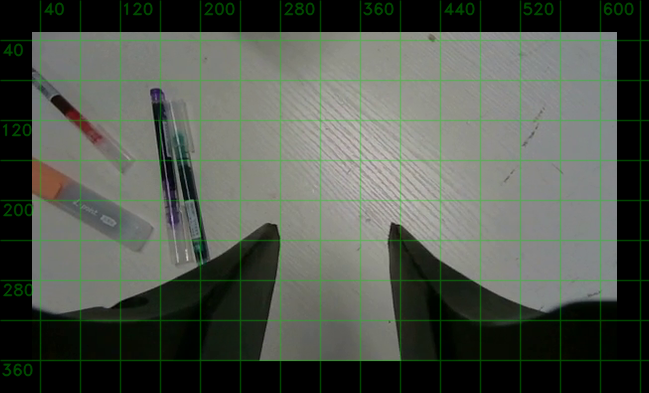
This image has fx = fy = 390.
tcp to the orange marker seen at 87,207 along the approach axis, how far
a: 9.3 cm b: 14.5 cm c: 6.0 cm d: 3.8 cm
a
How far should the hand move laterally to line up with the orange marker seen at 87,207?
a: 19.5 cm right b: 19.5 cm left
b
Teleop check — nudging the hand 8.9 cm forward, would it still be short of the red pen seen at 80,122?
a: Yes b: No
a
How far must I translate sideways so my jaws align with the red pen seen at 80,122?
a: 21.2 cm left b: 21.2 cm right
a
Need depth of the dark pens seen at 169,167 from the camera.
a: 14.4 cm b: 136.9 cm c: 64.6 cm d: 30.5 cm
d
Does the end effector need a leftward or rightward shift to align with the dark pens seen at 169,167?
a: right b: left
b
